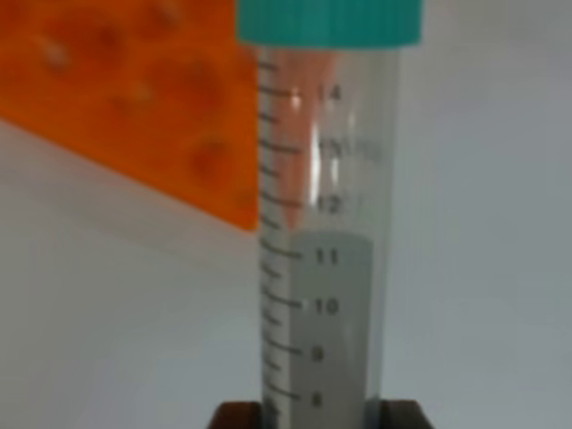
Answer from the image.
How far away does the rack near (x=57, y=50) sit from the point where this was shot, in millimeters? 289 mm
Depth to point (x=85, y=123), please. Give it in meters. 0.288 m
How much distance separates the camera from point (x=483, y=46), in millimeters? 318 mm
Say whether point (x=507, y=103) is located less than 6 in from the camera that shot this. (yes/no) no
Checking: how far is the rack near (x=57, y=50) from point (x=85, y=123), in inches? 1.1 in
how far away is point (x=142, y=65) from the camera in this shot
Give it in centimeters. 28.2 cm
